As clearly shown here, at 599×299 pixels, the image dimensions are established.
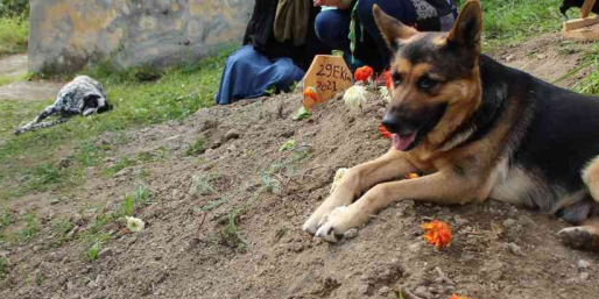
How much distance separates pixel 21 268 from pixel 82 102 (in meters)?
4.54

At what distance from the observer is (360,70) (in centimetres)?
533

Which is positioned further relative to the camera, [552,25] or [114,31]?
[114,31]

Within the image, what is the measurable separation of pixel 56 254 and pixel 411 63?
106 inches

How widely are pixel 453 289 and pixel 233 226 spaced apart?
1515mm

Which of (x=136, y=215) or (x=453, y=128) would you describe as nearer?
(x=453, y=128)

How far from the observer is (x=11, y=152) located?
7.60 metres

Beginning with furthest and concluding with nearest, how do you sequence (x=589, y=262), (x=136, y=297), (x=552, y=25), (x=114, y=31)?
(x=114, y=31)
(x=552, y=25)
(x=136, y=297)
(x=589, y=262)

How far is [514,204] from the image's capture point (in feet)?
12.0

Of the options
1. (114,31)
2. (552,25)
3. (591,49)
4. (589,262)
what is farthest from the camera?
(114,31)

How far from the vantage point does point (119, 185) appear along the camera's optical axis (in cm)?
570

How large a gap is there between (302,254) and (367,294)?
59 centimetres

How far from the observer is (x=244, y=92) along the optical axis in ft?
24.3

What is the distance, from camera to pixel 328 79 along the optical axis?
5.68 metres

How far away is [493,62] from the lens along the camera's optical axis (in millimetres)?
3792

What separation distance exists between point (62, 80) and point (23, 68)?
2.77 meters

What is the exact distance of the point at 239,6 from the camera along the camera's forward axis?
36.8 feet

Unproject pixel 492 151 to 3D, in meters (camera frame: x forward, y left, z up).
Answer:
(3.60, -0.95, -0.01)

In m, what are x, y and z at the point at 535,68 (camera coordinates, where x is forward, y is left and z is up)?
(5.97, -1.92, 0.66)

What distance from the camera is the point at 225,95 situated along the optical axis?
7.53 m

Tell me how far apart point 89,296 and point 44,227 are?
4.52 feet

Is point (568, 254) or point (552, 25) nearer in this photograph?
point (568, 254)

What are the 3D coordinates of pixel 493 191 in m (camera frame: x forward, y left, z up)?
(3.64, -0.96, -0.21)
